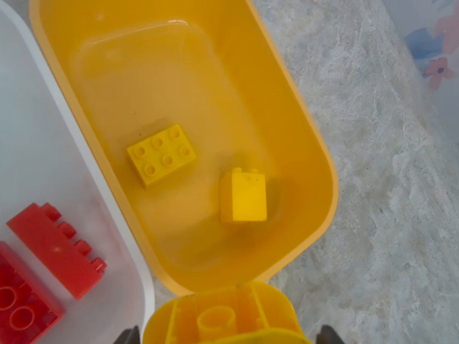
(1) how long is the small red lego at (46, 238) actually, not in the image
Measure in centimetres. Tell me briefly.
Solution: around 6 centimetres
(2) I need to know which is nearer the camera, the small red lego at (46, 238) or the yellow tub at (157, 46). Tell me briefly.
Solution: Pretty sure it's the small red lego.
